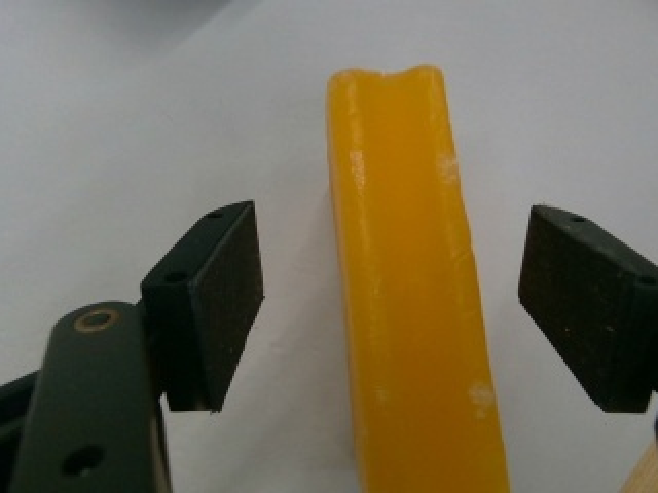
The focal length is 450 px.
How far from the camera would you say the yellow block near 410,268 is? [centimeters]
10.0 cm
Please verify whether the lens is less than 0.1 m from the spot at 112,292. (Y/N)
N
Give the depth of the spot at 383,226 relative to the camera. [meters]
0.103 m
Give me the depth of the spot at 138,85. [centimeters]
18.4 cm
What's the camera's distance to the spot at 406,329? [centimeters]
9.6 cm
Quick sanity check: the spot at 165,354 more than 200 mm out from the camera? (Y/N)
N
